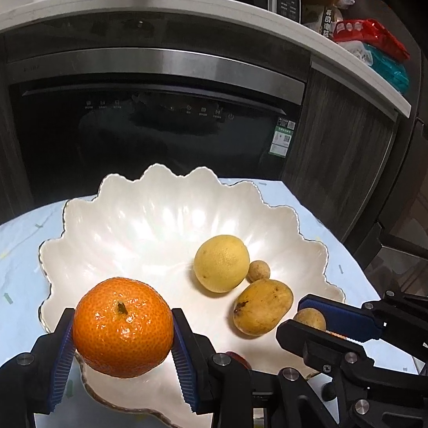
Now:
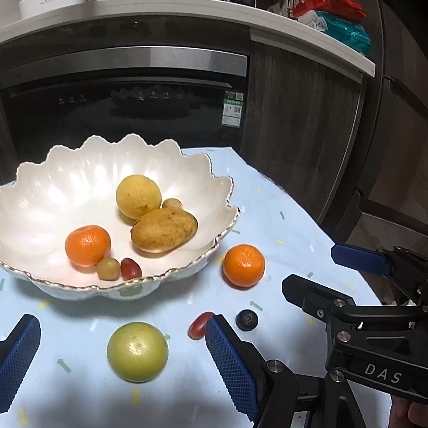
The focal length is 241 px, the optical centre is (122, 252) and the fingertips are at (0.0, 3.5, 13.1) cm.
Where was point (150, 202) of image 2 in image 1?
[240, 270]
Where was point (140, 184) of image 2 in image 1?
[230, 248]
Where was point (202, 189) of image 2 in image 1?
[287, 249]
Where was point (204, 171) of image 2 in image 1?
[290, 229]
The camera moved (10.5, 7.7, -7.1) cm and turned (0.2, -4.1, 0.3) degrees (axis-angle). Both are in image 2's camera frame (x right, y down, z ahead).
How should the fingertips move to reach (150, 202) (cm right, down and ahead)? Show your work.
Match in image 1: (240, 270)
Lens distortion: too large to triangulate
Depth by eye ~ 26.4 cm
Right of the camera ~ 3.2 cm
Down from the camera ~ -5.6 cm
From the fingertips = (right, down, depth) - fingertips = (3.2, -5.6, 26.4) - (0.0, 3.5, 13.1) = (3.2, -9.1, 13.3) cm
Is that point where the fingertips would close? no
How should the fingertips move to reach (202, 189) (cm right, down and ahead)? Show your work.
Match in image 1: (287, 249)
Lens distortion: too large to triangulate
Depth by eye ~ 28.8 cm
Right of the camera ~ 10.3 cm
Down from the camera ~ -8.0 cm
From the fingertips = (right, down, depth) - fingertips = (10.3, -8.0, 28.8) - (0.0, 3.5, 13.1) = (10.3, -11.5, 15.7) cm
Is that point where the fingertips would close? no
